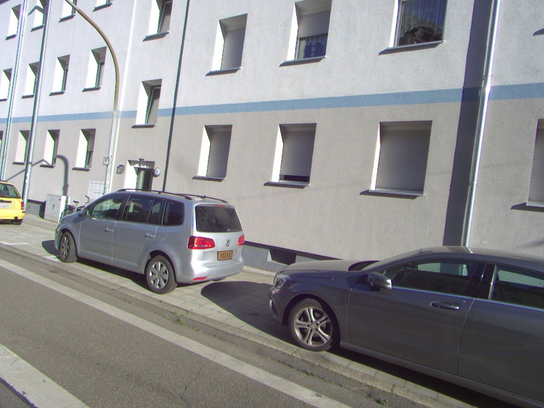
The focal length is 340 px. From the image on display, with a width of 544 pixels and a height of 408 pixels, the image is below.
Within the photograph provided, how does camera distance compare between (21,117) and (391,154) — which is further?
(21,117)

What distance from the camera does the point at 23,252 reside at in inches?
292

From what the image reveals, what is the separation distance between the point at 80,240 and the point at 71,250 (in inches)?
13.8

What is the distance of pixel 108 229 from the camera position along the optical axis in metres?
6.11

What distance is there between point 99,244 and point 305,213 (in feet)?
14.8

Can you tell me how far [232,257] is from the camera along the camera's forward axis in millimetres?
6065

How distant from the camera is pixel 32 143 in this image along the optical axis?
14.5 m

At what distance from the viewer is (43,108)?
14670 millimetres

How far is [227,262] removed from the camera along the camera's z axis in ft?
19.4

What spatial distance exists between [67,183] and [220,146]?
24.3ft

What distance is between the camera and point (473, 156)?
655 centimetres

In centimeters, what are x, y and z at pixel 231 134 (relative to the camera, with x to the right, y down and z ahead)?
(-116, -193, 963)

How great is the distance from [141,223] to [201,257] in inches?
53.3

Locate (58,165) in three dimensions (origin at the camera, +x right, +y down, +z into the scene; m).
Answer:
(-8.84, -1.52, 13.67)

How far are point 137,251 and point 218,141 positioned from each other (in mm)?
5101

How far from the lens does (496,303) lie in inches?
125

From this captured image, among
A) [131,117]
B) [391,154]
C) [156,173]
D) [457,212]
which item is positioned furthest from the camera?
[131,117]

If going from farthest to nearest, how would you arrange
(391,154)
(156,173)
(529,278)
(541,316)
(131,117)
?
(131,117) > (156,173) > (391,154) > (529,278) > (541,316)

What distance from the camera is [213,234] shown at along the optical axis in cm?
556

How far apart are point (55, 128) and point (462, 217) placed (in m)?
15.2

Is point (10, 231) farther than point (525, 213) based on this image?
Yes

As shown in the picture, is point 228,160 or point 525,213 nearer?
point 525,213

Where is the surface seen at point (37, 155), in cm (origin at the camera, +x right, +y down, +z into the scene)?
(-1037, -207, 1456)
